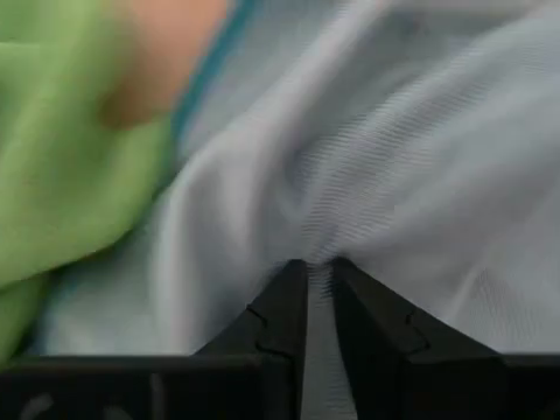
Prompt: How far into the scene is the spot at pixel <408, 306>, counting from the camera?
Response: Close to 7.4 cm.

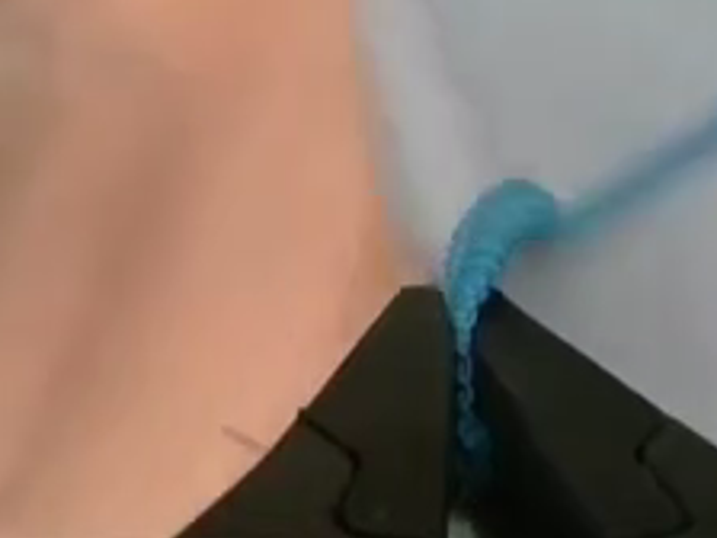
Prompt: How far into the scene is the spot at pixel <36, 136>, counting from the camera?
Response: Close to 30.9 cm.

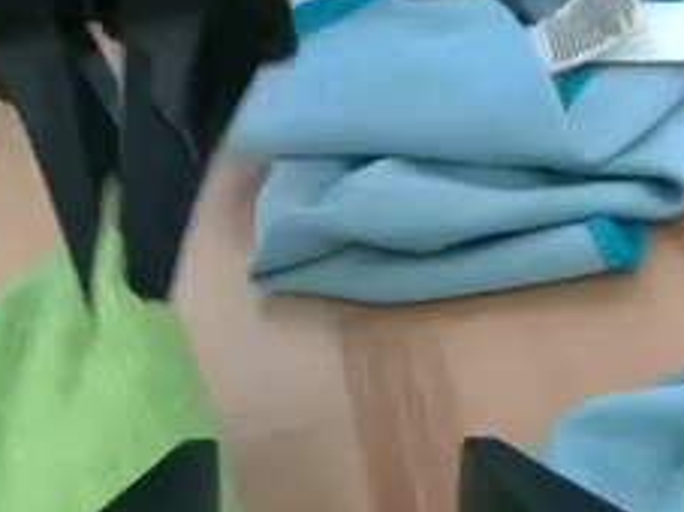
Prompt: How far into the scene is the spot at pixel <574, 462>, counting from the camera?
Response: Close to 20.2 cm.

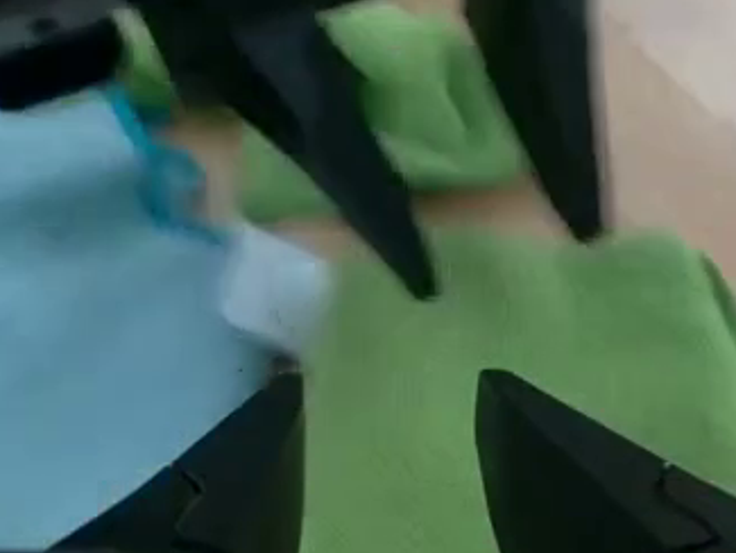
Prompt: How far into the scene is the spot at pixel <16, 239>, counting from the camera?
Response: Close to 21.0 cm.

